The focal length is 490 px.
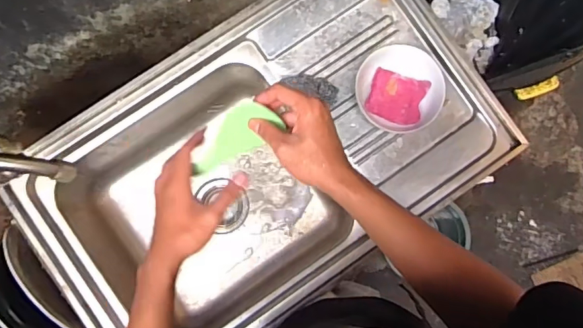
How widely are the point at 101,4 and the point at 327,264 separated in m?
0.533

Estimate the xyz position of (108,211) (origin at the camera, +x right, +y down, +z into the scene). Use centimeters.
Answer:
(-35.5, 9.4, 98.0)

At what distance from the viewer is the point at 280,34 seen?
874 mm

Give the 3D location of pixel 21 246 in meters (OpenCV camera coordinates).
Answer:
(-0.447, 0.138, 0.840)

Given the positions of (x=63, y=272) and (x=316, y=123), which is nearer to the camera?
(x=316, y=123)

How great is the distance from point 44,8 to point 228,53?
29.8 centimetres

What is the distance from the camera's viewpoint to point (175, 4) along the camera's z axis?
0.813 m

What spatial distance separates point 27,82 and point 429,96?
64.2 cm

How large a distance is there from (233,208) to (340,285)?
313mm

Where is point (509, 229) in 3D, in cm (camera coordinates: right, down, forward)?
(72.4, 21.6, 157.9)

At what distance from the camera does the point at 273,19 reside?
87.2 cm

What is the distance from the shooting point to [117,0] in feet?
2.363

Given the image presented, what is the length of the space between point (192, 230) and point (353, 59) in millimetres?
464

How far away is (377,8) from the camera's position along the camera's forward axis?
879 mm

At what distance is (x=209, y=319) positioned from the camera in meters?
0.966

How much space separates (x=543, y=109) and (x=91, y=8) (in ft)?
4.715

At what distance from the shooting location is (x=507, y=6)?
1333mm

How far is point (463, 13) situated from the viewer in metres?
1.433

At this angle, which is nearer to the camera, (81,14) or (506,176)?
(81,14)

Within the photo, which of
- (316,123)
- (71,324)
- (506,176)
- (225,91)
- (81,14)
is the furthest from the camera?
(506,176)

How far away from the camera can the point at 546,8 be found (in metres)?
1.158

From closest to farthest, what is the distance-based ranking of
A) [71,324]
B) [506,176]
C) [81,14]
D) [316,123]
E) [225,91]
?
1. [316,123]
2. [81,14]
3. [71,324]
4. [225,91]
5. [506,176]

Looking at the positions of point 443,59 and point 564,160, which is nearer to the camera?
point 443,59
